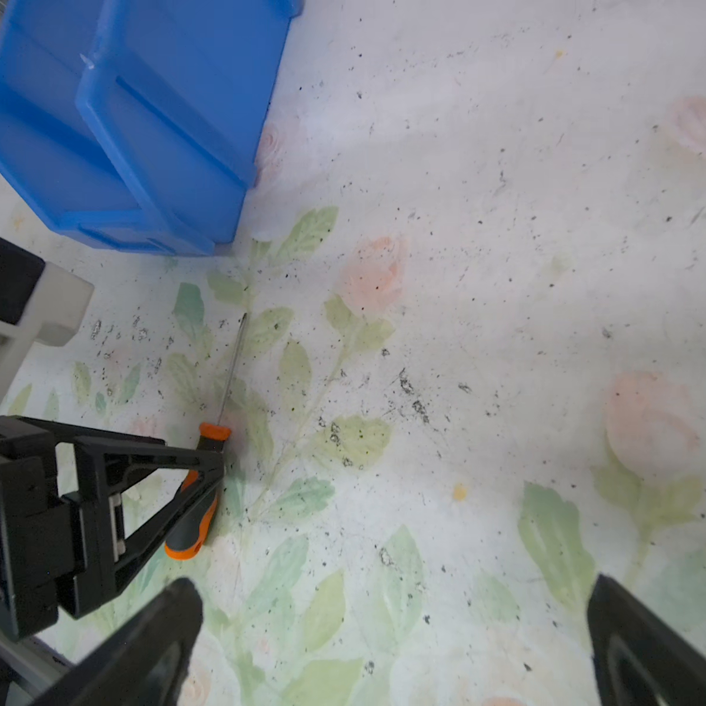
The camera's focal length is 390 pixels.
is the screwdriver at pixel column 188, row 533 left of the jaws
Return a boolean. True
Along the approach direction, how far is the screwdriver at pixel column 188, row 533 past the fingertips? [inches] 4.5
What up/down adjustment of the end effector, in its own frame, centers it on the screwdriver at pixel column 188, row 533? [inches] down: 4.1
